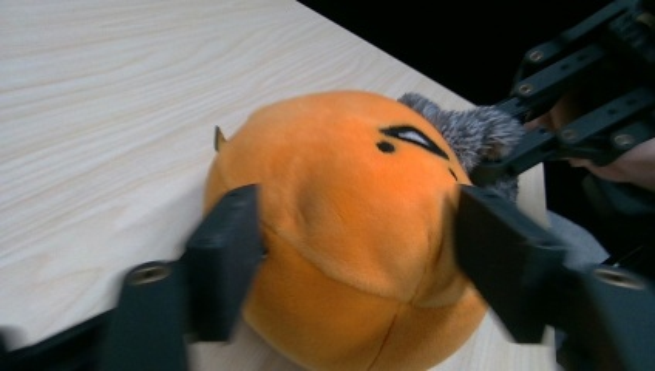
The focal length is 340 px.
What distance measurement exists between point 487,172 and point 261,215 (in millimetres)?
120

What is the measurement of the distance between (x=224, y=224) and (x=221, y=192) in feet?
0.130

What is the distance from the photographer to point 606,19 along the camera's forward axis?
0.596ft

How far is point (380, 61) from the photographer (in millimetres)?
456

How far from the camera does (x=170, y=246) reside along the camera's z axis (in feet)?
0.562

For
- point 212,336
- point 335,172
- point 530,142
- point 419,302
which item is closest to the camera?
point 212,336

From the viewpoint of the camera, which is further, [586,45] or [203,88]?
[203,88]

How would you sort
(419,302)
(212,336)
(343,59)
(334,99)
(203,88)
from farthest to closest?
(343,59) → (203,88) → (334,99) → (419,302) → (212,336)

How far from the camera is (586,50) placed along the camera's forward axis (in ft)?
0.609

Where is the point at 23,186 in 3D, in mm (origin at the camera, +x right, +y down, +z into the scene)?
(-151, 0, 166)

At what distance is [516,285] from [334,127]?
0.258 ft

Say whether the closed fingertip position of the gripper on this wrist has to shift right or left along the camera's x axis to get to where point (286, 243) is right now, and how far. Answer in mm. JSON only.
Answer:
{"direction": "left", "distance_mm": 21}

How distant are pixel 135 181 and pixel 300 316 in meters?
0.147

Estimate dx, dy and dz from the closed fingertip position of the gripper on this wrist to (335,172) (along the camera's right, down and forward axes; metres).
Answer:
(-0.007, -0.012, -0.001)

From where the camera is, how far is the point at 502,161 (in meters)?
0.162

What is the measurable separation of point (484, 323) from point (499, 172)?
0.333 ft

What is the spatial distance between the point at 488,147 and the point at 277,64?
249 millimetres

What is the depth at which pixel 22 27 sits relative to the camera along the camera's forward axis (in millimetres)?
247

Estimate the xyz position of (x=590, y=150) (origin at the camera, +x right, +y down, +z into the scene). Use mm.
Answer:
(130, -17, 165)

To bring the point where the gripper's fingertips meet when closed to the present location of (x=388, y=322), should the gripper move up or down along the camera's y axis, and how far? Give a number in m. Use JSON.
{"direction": "down", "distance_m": 0.029}

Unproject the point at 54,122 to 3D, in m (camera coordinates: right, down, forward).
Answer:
(-0.163, -0.038, 0.199)

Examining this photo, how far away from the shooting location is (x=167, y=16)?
33.5 cm

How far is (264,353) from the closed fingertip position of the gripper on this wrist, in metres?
0.088

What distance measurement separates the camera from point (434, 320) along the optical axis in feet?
0.308

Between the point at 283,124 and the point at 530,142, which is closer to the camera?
the point at 283,124

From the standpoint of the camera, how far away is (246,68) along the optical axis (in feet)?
1.040

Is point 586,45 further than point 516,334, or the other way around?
point 586,45
